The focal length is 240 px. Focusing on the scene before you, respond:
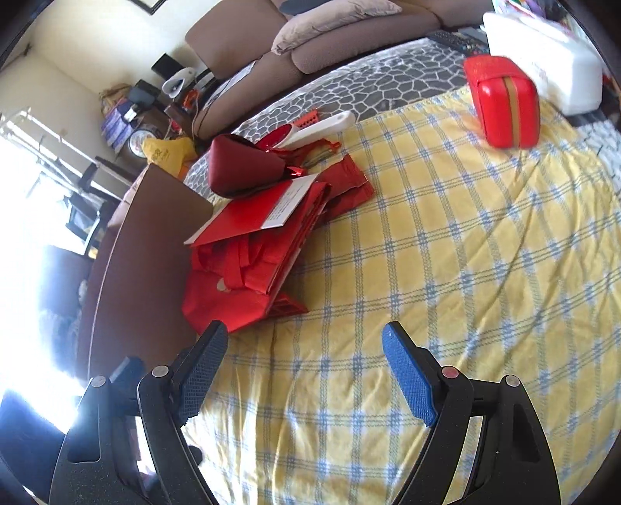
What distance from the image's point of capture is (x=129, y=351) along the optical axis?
0.193m

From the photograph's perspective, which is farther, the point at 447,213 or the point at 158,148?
the point at 158,148

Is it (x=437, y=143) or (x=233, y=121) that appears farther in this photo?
(x=233, y=121)

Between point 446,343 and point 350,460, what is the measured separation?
0.116 metres

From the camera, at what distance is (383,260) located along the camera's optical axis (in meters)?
0.193

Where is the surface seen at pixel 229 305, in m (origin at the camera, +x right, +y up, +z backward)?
(-0.069, -0.045, -0.210)

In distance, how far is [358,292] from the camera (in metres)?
0.194

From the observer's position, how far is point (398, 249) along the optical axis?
189 millimetres

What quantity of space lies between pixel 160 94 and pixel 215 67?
0.527 m

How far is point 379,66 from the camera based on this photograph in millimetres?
327

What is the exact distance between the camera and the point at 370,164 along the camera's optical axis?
0.243 metres

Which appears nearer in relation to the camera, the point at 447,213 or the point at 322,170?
the point at 447,213

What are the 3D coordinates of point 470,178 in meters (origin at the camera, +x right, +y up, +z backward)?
(0.150, 0.070, -0.170)

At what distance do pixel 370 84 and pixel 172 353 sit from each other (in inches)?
19.48

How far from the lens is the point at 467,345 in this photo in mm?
128

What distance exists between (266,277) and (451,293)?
0.478ft

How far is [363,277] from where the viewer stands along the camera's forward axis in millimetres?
197

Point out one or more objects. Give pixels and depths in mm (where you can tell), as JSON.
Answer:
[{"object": "white container", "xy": [543, 66]}, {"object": "white-handled scoop", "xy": [322, 127], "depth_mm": 257}, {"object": "red card", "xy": [252, 213], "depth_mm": 228}, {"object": "small red box", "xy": [504, 101]}]
